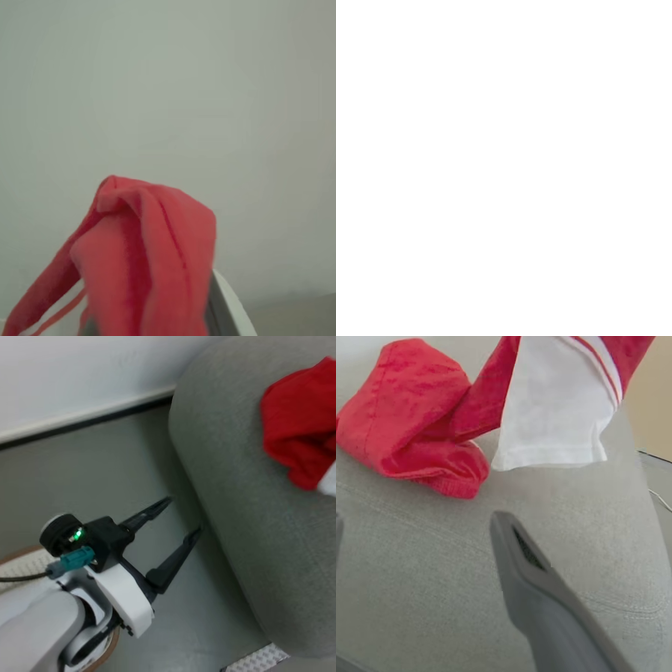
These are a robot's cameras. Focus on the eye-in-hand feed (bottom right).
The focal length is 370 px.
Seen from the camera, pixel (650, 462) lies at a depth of 1776 mm.
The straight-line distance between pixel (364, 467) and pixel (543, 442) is 181 mm.
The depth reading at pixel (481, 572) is 350 mm.
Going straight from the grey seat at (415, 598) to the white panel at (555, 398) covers 222 mm.
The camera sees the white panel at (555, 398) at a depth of 311 mm.
